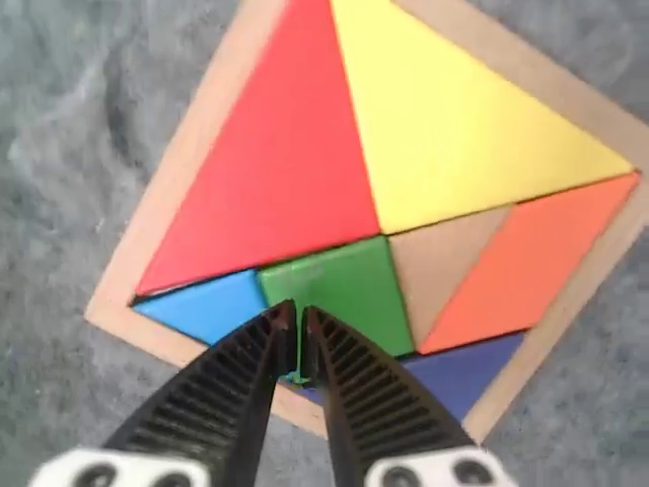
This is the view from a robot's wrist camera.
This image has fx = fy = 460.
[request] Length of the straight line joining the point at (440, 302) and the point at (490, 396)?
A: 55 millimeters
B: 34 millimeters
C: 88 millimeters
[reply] B
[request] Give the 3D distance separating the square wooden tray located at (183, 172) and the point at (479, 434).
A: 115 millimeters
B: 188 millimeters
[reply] A
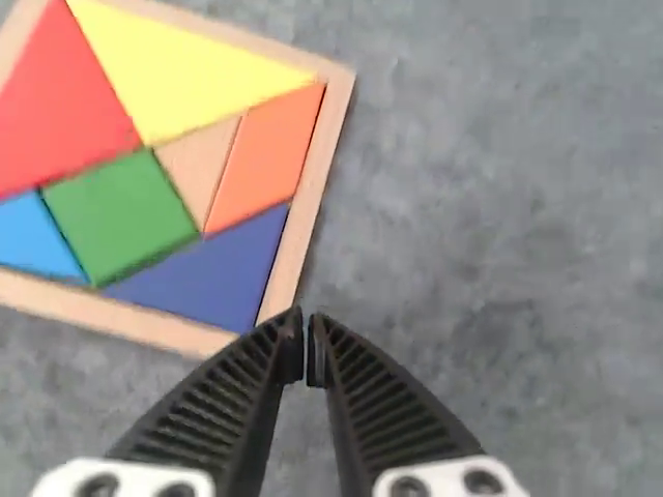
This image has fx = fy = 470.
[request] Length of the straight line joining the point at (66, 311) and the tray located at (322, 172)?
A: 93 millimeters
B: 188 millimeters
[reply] A
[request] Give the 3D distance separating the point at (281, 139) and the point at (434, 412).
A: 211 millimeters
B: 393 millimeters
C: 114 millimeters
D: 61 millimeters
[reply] C
